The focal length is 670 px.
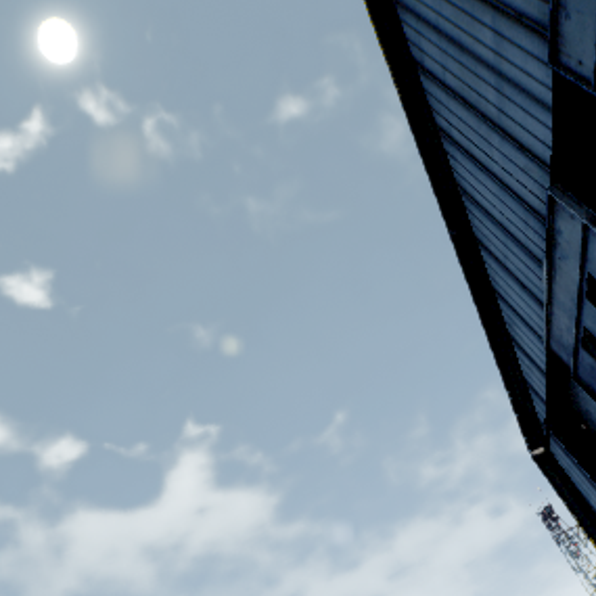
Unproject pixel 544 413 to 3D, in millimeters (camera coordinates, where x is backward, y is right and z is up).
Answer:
(-18318, 6790, -3329)

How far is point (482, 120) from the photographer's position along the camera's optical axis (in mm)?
14332

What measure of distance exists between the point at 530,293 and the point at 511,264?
0.82m

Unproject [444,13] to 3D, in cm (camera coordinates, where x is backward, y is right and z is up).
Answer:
(-1391, 272, 507)

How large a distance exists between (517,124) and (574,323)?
4079mm

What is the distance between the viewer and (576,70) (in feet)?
34.5

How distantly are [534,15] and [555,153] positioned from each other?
217 cm

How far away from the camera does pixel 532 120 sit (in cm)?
1255

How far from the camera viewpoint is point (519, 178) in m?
13.9

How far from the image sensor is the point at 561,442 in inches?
692

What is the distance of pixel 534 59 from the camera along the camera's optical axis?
11.7 m

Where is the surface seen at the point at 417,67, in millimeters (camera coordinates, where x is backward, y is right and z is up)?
(-16191, 2620, 4816)

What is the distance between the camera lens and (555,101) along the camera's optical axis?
1151 centimetres

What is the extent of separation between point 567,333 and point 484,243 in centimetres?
346

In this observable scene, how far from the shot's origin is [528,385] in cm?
1859

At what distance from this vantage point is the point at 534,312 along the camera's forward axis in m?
16.0

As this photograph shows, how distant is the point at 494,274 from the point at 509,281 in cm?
72
